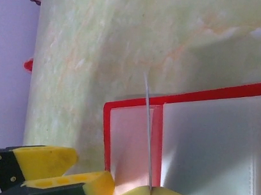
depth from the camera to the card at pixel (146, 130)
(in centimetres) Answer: 16.7 cm
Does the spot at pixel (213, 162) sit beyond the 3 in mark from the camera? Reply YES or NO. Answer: YES
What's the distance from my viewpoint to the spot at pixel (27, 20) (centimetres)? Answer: 64.4 cm
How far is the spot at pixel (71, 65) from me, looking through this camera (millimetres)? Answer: 337 mm
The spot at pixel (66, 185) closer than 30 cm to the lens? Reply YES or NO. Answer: YES
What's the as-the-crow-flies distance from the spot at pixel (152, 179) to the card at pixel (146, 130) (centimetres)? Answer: 3.2 cm
